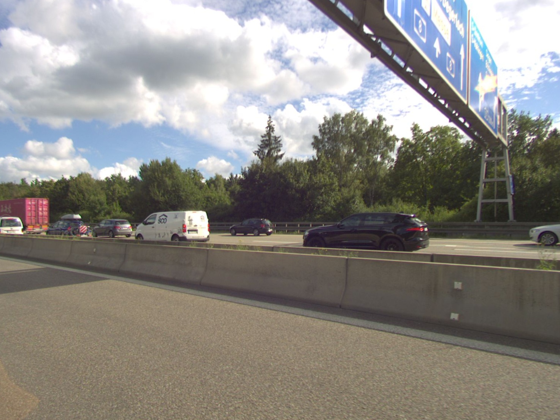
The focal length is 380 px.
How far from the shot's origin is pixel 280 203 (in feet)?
137

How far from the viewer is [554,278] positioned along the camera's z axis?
4836mm

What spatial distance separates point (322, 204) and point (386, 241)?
25929mm

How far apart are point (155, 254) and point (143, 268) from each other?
1.78ft

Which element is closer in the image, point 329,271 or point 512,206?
point 329,271

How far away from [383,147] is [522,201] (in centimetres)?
2141

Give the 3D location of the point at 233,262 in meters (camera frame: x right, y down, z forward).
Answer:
(-1.00, 1.08, 8.01)

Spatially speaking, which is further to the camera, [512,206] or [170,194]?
[170,194]

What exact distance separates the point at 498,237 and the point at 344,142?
33144mm

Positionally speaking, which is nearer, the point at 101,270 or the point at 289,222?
the point at 101,270

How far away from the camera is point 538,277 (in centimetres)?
496

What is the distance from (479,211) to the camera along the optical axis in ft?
91.6

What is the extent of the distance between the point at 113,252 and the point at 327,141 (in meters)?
47.7

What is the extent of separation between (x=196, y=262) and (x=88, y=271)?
14.1ft

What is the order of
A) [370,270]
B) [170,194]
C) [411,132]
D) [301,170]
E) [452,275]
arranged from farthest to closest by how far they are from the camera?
[170,194] → [411,132] → [301,170] → [370,270] → [452,275]

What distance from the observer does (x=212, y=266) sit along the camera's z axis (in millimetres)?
8367

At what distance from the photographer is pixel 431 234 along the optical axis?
42.4 feet

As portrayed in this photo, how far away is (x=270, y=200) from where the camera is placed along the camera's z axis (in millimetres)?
41514

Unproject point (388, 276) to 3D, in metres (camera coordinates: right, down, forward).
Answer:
(1.66, 1.00, 5.99)

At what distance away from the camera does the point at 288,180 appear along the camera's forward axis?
3984 cm

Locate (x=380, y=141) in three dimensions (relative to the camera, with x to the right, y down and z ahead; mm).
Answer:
(12790, -8539, 49848)

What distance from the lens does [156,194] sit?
55869 millimetres

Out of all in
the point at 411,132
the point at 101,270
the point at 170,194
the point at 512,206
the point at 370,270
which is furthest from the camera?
the point at 170,194
